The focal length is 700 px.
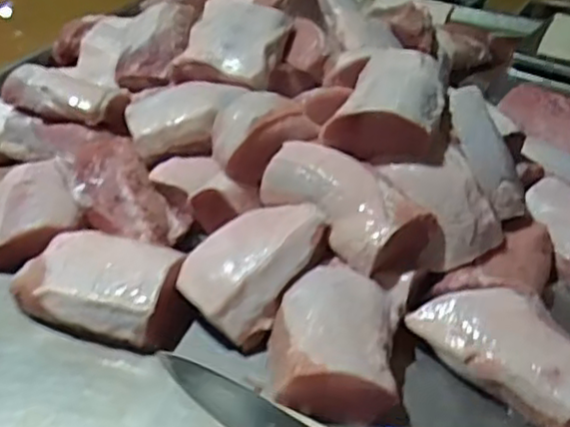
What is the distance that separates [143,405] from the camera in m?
0.704

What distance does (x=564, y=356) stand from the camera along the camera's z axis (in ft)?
2.298

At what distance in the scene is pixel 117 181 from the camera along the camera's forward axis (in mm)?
887

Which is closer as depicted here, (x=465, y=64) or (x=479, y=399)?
(x=479, y=399)

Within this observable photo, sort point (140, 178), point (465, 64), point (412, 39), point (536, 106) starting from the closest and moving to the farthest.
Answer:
point (140, 178)
point (536, 106)
point (412, 39)
point (465, 64)

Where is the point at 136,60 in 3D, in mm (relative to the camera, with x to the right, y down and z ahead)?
(-233, -240, 1093)

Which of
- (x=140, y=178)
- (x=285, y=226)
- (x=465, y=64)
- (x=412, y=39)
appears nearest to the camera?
(x=285, y=226)

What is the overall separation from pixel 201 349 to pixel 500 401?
1.031 feet

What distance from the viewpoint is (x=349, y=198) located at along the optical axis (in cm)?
78.5

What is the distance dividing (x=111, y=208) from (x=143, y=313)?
0.601ft

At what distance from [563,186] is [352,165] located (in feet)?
1.001

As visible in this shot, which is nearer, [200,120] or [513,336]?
[513,336]

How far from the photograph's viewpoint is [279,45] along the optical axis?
101.4 cm

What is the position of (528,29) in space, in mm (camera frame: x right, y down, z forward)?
(485, -367, 1423)

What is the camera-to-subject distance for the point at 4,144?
1005mm

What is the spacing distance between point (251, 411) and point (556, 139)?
2.386 feet

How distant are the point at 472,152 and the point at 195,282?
0.359 meters

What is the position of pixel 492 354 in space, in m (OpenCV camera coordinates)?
(0.205, 0.140, 0.705)

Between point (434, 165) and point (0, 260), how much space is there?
526mm

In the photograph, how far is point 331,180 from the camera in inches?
31.61

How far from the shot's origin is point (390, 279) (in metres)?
0.765

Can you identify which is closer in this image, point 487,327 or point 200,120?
point 487,327

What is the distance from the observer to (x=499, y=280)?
30.50 inches
